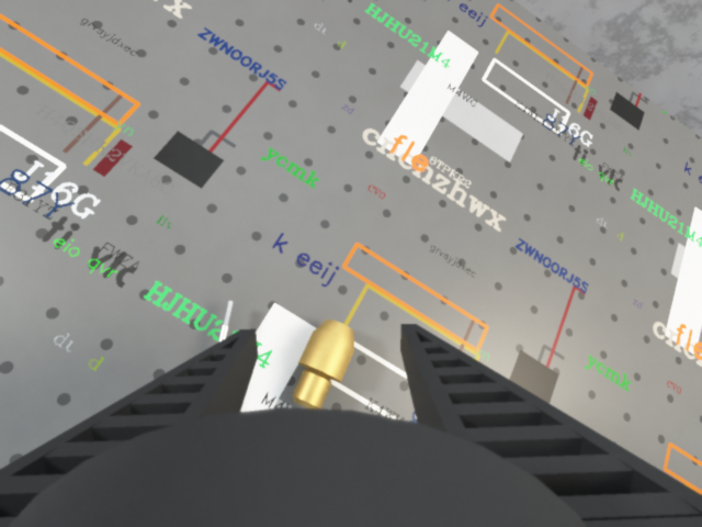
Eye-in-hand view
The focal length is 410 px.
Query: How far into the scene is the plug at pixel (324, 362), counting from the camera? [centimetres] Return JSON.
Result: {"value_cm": 15.8}
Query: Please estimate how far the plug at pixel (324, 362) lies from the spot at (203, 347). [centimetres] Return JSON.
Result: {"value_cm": 4.9}
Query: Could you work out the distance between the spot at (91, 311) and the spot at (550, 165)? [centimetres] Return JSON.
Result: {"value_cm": 24.0}
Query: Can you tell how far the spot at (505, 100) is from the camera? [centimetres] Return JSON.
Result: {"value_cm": 24.2}
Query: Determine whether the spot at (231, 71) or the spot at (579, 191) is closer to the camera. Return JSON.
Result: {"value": "spot at (231, 71)"}
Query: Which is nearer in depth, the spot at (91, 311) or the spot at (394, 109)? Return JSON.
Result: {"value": "spot at (91, 311)"}
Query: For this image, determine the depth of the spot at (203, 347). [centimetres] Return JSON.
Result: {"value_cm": 16.5}
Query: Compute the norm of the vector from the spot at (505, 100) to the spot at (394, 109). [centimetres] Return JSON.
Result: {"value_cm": 7.2}
